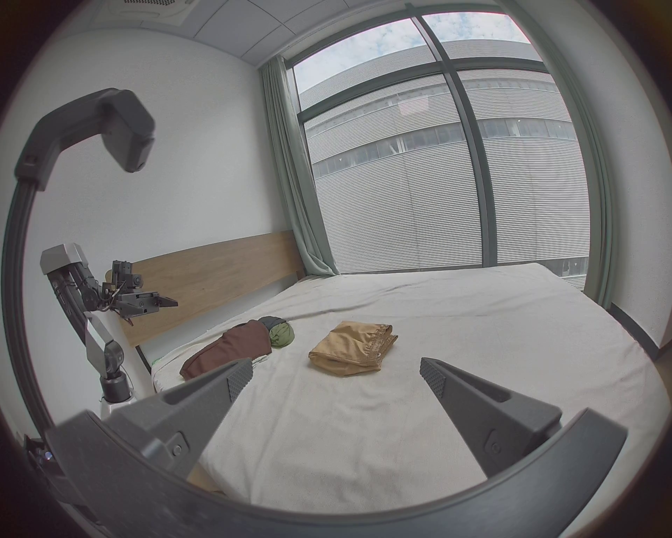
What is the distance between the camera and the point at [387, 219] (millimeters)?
1395

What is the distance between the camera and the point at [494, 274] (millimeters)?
894

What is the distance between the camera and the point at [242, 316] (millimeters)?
1011

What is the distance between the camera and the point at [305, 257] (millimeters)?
1614

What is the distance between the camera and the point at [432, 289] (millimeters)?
937

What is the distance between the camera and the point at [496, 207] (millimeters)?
940

